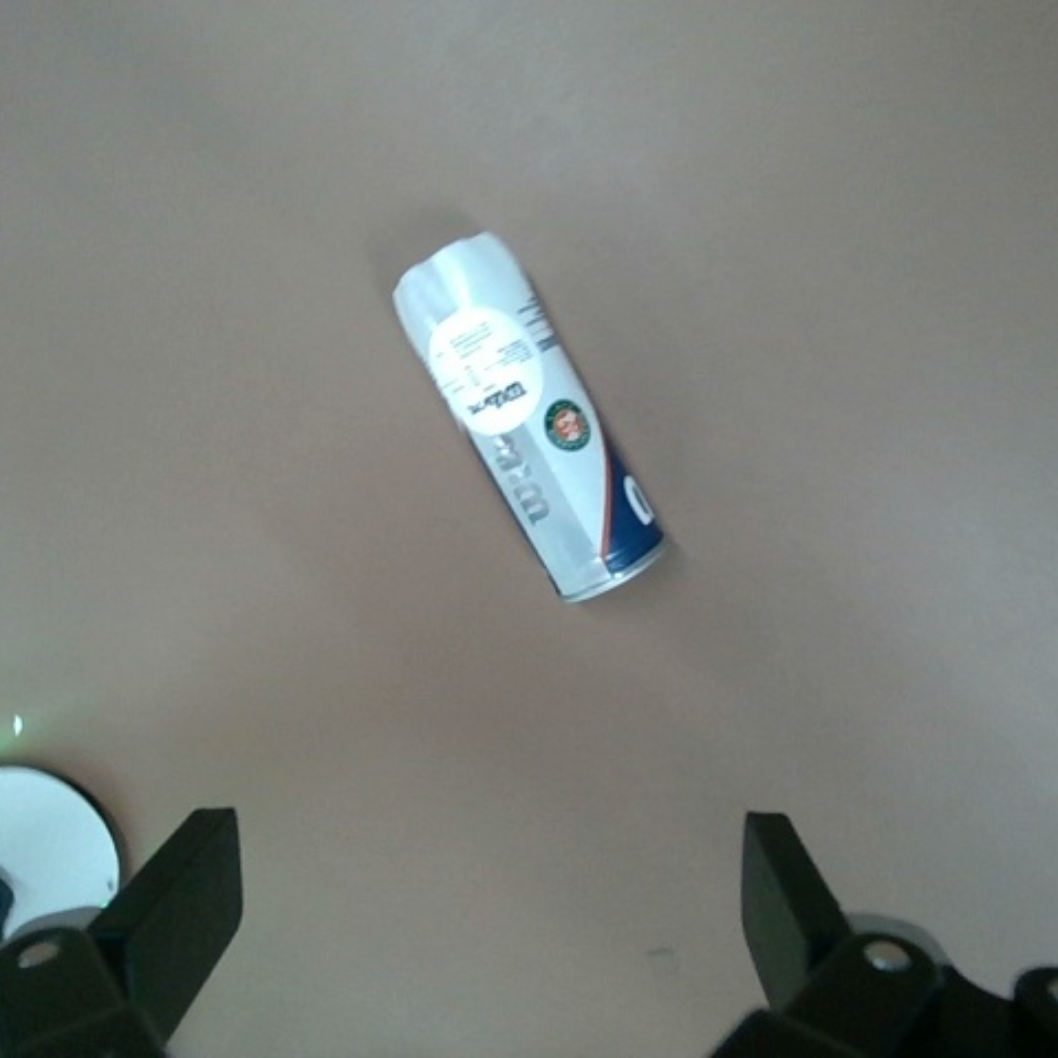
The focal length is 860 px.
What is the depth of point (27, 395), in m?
0.59
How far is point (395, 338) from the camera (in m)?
0.55
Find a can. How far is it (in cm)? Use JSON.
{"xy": [472, 314], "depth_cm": 46.8}
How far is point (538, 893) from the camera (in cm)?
64.2
